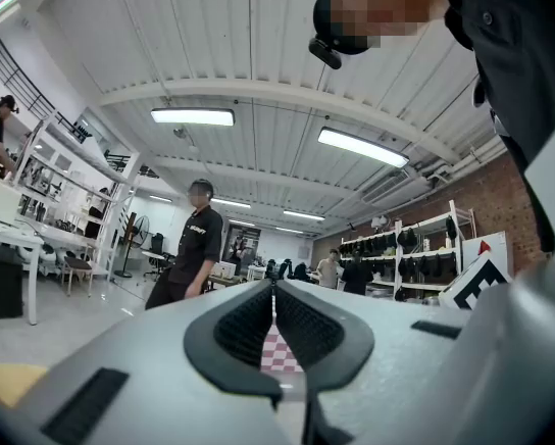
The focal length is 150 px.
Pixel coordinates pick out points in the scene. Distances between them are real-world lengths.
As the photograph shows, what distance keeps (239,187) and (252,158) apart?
1412 mm

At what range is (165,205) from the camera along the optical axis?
446.1 cm

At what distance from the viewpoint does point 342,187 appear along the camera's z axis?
333.2cm

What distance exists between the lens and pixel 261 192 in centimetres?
417.2

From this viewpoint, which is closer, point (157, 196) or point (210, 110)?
point (210, 110)

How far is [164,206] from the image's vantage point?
175.36 inches

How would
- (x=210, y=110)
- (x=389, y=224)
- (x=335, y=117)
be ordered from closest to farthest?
1. (x=210, y=110)
2. (x=335, y=117)
3. (x=389, y=224)

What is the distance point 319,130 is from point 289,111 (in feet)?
1.683

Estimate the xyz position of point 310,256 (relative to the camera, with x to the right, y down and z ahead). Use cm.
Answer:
(124.4, 129.6, 570.6)

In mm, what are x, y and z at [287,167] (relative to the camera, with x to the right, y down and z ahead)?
(198, -1091, 2940)

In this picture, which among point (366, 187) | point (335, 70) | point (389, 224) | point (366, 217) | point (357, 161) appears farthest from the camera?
point (366, 217)

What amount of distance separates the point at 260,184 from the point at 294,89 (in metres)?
2.564

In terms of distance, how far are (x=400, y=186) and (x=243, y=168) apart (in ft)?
10.288

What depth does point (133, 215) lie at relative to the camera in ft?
13.769

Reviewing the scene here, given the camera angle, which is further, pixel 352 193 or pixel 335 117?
pixel 352 193

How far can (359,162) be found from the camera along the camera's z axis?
94.78 inches

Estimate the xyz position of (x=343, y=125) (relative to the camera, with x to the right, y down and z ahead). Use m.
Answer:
(0.892, -1.279, 1.723)

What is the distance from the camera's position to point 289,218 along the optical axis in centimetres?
498.4

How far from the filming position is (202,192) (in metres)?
1.238

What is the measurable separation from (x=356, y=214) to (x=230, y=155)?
396.9cm

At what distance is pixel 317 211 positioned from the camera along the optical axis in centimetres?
475.7

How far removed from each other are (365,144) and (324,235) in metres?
4.496

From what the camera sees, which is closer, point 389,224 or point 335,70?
point 335,70
